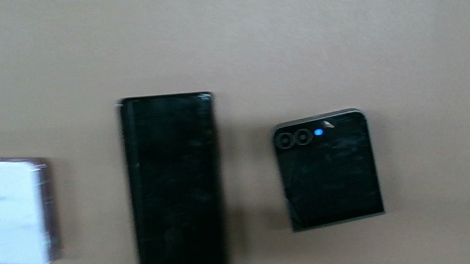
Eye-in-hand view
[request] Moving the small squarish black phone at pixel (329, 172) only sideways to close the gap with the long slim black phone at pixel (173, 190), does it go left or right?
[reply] Left.
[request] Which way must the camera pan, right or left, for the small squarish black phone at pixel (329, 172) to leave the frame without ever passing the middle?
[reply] Left.
